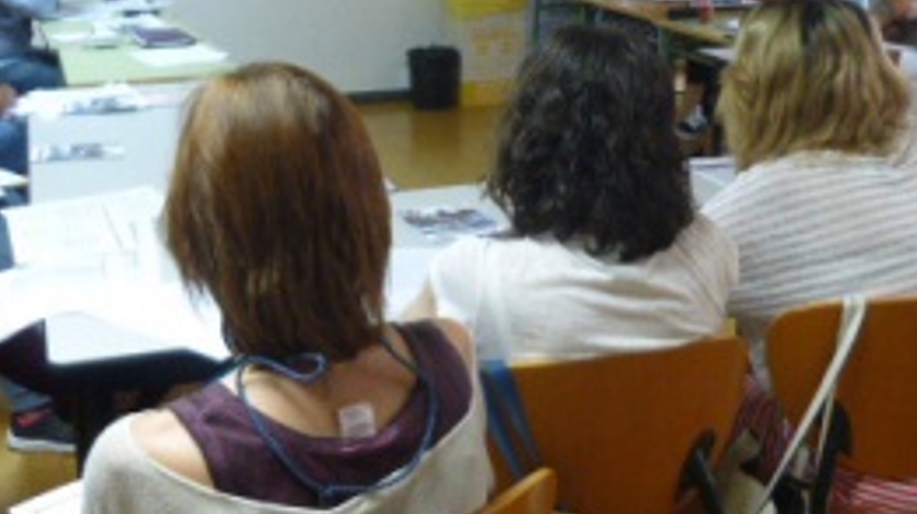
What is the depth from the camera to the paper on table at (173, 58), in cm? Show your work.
Edges: (129, 51), (229, 58)
Actual span parallel to the image plane ≈ 31.6 cm
Span in pixels = sqrt((229 - 129)^2 + (58 - 51)^2) = 100 px
Focal length ≈ 1300 px
Depth = focal length * actual span / span in pixels = 1300 * 31.6 / 100 = 410.8 cm
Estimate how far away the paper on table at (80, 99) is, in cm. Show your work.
Edges: (12, 107), (147, 96)
Actual span parallel to the image plane ≈ 36.7 cm
Span in pixels = sqrt((147 - 12)^2 + (107 - 96)^2) = 135 px
Depth = focal length * actual span / span in pixels = 1300 * 36.7 / 135 = 353.4 cm
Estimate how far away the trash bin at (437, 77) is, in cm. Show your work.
Edges: (433, 43), (433, 111)
Actual span parallel to the image plane ≈ 36.9 cm
Span in pixels = 111 - 43 = 68 px
Depth = focal length * actual span / span in pixels = 1300 * 36.9 / 68 = 705.4 cm
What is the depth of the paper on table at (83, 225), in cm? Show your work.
Edges: (8, 229), (160, 223)
Actual span parallel to the image plane ≈ 27.1 cm
Span in pixels = sqrt((160 - 8)^2 + (229 - 223)^2) = 152 px
Depth = focal length * actual span / span in pixels = 1300 * 27.1 / 152 = 231.8 cm
